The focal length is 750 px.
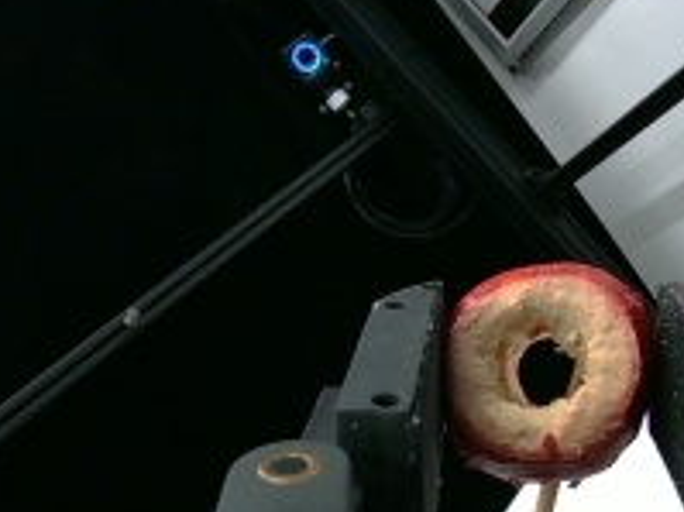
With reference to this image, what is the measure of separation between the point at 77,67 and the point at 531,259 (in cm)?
94.2

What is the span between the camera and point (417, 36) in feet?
5.362

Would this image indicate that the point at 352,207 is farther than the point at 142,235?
Yes

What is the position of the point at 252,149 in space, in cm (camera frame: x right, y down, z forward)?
(-16.0, -20.1, 150.3)

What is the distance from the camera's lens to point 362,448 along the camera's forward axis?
0.244 feet

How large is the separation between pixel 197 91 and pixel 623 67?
2.853 ft

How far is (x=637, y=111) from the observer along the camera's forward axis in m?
1.243

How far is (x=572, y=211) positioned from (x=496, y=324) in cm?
161.1

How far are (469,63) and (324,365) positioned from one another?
74.3 centimetres

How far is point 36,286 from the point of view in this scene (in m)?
1.290

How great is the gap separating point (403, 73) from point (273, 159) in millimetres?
309

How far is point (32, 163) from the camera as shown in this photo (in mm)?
1350

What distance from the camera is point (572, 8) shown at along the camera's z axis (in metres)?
1.577

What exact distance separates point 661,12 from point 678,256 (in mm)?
568

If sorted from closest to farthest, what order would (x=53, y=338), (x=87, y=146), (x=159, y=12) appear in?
(x=53, y=338), (x=87, y=146), (x=159, y=12)

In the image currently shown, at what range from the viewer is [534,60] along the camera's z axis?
1.703 m

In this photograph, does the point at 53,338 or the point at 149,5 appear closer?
the point at 53,338

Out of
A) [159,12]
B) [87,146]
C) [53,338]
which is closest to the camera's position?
[53,338]

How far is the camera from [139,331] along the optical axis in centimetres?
128.5

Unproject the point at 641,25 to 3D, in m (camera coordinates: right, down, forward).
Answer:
(0.614, -0.479, 1.484)

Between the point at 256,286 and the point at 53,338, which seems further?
the point at 256,286

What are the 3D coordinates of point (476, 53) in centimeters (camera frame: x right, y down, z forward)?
(30.0, -44.9, 166.2)

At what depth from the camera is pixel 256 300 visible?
55.28 inches
